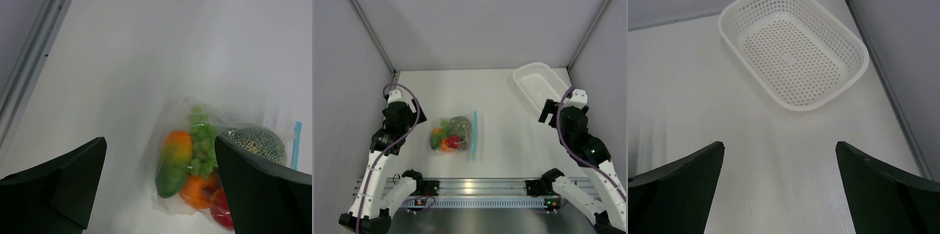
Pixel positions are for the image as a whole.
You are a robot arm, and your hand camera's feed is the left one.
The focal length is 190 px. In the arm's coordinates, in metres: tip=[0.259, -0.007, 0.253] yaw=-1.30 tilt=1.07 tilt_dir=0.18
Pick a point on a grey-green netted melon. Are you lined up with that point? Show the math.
Grey-green netted melon: pixel (256, 141)
Going straight down, the gripper lands at: (141, 149)
Offset right in the image ≈ 0.175 m
Offset up in the image ≈ 0.011 m
Image right, in the arm's axes = (cos(yaw), sin(yaw)) = (cos(-1.30), sin(-1.30)) = (0.267, -0.964)
Image up, in the arm's axes = (-sin(yaw), cos(yaw)) = (0.964, 0.267)
Move = offset right · image right + offset up · image up = 0.175 · (0.267, -0.964) + 0.011 · (0.964, 0.267) = (0.057, -0.166) m
New position = tip + move = (0.259, -0.007) + (0.057, -0.166) = (0.316, -0.173) m
Distance to move = √(0.057² + (-0.166)²) = 0.176 m
Lined up (within 0.02 m)? 0.176 ≥ 0.02, so no
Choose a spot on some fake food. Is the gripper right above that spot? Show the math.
Fake food: pixel (197, 165)
Going straight down, the gripper lands at: (141, 149)
Offset right in the image ≈ 0.091 m
Offset up in the image ≈ -0.028 m
Image right, in the arm's axes = (cos(yaw), sin(yaw)) = (cos(-1.30), sin(-1.30)) = (0.267, -0.964)
Image up, in the arm's axes = (-sin(yaw), cos(yaw)) = (0.964, 0.267)
Move = offset right · image right + offset up · image up = 0.091 · (0.267, -0.964) + (-0.028) · (0.964, 0.267) = (-0.003, -0.095) m
New position = tip + move = (0.259, -0.007) + (-0.003, -0.095) = (0.256, -0.102) m
Distance to move = √((-0.003)² + (-0.095)²) = 0.095 m
Lined up (within 0.02 m)? 0.095 ≥ 0.02, so no
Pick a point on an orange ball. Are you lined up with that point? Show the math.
Orange ball: pixel (197, 190)
Going straight down, the gripper lands at: (141, 149)
Offset right in the image ≈ 0.094 m
Offset up in the image ≈ -0.070 m
Image right, in the arm's axes = (cos(yaw), sin(yaw)) = (cos(-1.30), sin(-1.30)) = (0.267, -0.964)
Image up, in the arm's axes = (-sin(yaw), cos(yaw)) = (0.964, 0.267)
Move = offset right · image right + offset up · image up = 0.094 · (0.267, -0.964) + (-0.070) · (0.964, 0.267) = (-0.042, -0.109) m
New position = tip + move = (0.259, -0.007) + (-0.042, -0.109) = (0.217, -0.116) m
Distance to move = √((-0.042)² + (-0.109)²) = 0.117 m
Lined up (within 0.02 m)? 0.117 ≥ 0.02, so no
